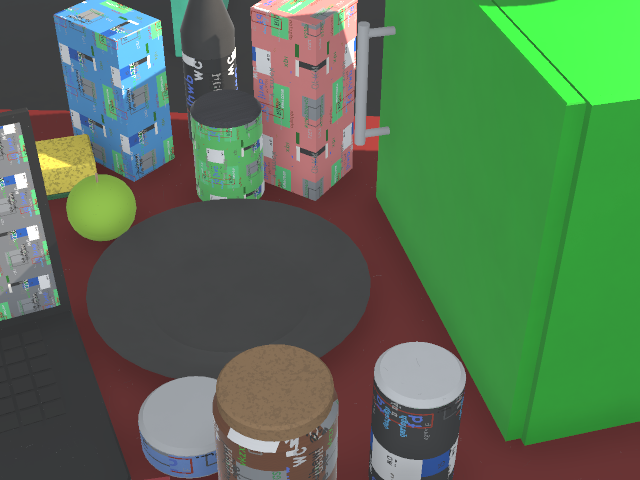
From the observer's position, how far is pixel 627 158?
65.5cm

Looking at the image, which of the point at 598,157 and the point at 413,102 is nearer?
the point at 598,157

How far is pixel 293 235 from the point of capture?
1.017 meters

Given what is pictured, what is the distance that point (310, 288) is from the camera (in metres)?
0.965

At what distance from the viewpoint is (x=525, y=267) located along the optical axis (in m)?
0.723

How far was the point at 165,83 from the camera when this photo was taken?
3.570 feet

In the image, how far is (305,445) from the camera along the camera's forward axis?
66.9cm

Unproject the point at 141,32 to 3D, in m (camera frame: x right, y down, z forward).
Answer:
(-0.184, -0.214, 1.029)

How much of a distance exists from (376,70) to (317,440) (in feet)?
7.695

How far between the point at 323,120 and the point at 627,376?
412mm

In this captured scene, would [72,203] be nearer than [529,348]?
No

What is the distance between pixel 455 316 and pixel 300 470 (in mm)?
264

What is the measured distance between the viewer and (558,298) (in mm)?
720

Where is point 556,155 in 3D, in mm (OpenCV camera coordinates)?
(153, -55, 646)

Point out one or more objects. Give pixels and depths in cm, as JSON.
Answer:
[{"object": "can", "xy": [180, 427], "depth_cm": 78.5}, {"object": "plate", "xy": [226, 285], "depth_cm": 96.8}]

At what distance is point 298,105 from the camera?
40.31 inches

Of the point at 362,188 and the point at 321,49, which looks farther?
the point at 362,188

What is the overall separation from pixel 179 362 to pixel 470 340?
25.4cm
